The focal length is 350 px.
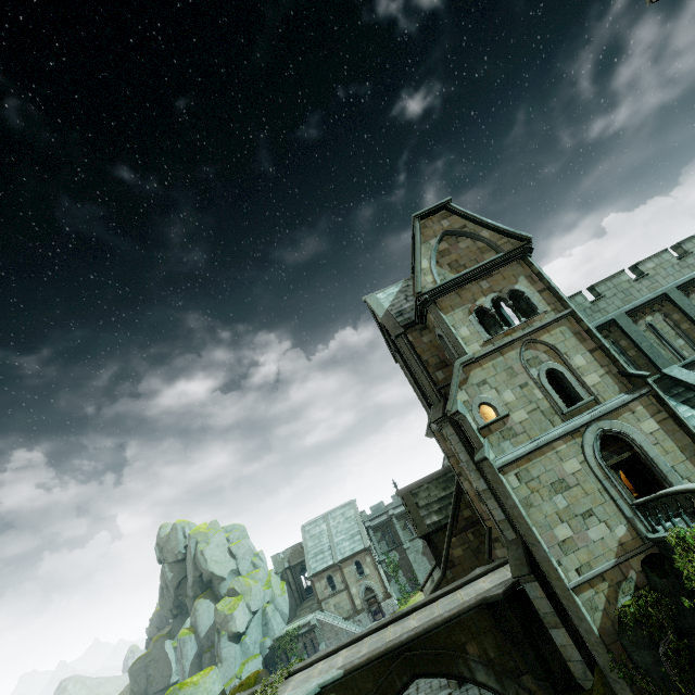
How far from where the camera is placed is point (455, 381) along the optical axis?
16000 millimetres

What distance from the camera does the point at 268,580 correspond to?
47.0 m

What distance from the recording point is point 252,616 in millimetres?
42312

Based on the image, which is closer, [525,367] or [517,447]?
[517,447]

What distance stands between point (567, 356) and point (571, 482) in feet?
18.1

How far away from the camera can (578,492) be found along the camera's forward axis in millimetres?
13703

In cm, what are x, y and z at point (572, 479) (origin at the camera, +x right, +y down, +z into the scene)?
(902, 528, 1391)

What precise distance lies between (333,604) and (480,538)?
29.9 meters

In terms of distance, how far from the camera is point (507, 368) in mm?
16188

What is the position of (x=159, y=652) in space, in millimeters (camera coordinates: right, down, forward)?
(-30142, 48731, 55594)

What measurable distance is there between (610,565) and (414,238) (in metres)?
17.6

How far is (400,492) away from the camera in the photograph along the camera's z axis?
25719mm

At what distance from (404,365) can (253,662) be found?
4113 centimetres

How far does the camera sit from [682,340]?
58.6 feet

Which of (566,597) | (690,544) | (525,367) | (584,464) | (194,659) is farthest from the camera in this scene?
(194,659)

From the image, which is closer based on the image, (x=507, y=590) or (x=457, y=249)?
(x=507, y=590)

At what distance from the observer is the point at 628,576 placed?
41.0 ft

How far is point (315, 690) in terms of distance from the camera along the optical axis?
14.4 meters

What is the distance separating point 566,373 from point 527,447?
4.05 m

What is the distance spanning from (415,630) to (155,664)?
209ft

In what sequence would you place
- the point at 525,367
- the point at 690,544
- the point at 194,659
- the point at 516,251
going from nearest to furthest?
the point at 690,544, the point at 525,367, the point at 516,251, the point at 194,659

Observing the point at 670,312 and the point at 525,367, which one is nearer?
the point at 525,367

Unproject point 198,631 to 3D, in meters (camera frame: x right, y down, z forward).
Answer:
(-18.56, 35.29, 43.19)
